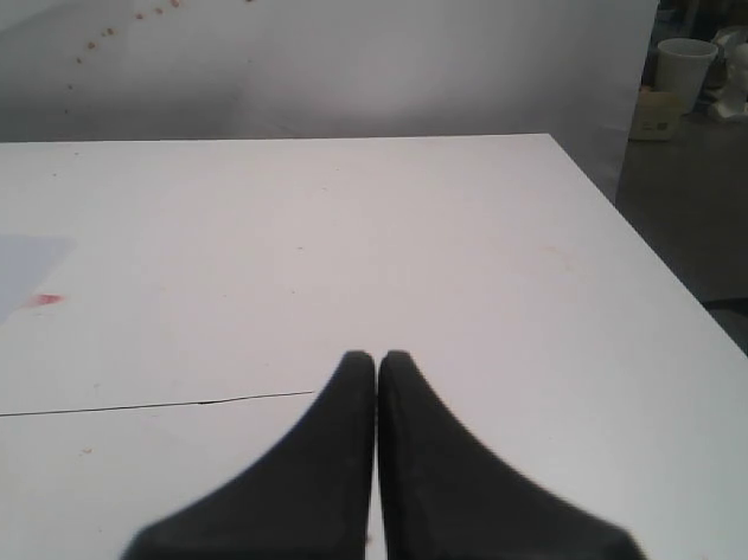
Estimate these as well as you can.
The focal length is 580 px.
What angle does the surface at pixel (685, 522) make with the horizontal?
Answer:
0 degrees.
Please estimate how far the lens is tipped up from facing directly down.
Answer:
54 degrees.
